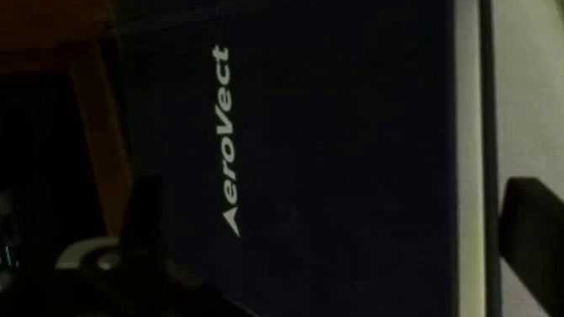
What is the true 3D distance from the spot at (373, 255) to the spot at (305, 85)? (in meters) 0.055
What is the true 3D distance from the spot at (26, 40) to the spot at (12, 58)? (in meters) 0.025
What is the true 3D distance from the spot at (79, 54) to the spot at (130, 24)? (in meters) 0.148
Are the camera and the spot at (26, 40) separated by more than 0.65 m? no
